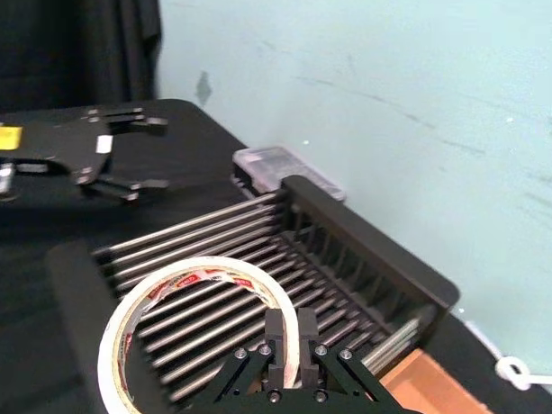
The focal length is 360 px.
[INFO] range to pixel x=508, y=25: 11.1 in
[INFO] depth of pixel x=298, y=67: 20.0 in
[INFO] closest to lens, pixel x=506, y=91 or pixel x=466, y=337: pixel x=506, y=91
[INFO] distance camera to pixel x=174, y=171: 22.4 in
[INFO] pixel x=508, y=25 to pixel x=466, y=337 dist: 11.5 in
